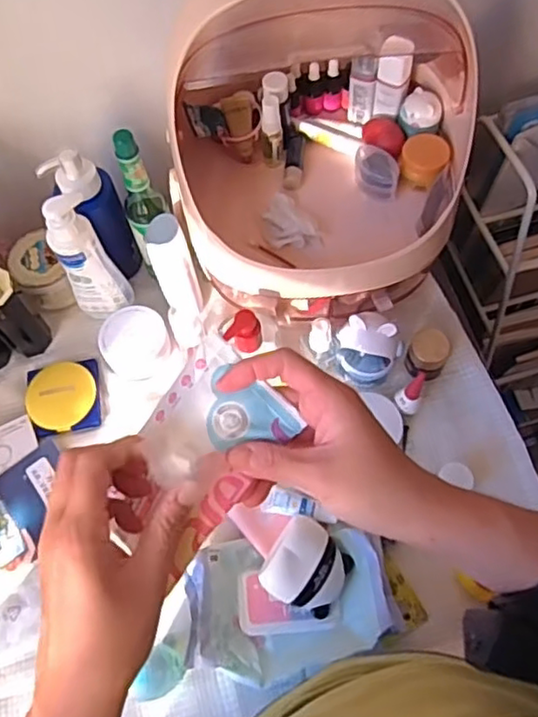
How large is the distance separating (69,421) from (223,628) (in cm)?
27.0

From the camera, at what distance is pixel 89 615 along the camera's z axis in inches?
12.80

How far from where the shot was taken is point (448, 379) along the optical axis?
2.397 feet

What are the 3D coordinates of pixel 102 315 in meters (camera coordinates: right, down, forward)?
(-0.199, -0.054, 0.761)

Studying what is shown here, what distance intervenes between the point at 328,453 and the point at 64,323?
52.7 cm

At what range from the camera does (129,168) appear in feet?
2.045

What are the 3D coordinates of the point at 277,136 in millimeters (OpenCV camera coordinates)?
(9, -239, 665)

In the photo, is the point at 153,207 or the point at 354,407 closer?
the point at 354,407

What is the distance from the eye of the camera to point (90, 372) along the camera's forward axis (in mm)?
746

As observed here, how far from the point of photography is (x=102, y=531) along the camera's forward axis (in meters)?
0.332

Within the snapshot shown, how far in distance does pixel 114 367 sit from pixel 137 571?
0.419 metres

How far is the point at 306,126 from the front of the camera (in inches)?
27.58

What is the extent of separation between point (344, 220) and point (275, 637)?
41.7 cm

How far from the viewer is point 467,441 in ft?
2.288

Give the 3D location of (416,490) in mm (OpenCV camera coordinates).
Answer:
(82, 72, 369)

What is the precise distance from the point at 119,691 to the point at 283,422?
15.9 cm

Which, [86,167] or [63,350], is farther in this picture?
[63,350]

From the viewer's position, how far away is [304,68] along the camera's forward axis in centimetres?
68.3

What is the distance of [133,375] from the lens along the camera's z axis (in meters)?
0.740

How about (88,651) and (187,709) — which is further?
(187,709)

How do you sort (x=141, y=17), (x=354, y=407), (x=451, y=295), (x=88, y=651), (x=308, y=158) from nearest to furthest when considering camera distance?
(x=88, y=651)
(x=354, y=407)
(x=141, y=17)
(x=308, y=158)
(x=451, y=295)

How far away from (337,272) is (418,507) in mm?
329

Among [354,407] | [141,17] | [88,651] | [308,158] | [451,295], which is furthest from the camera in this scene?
[451,295]
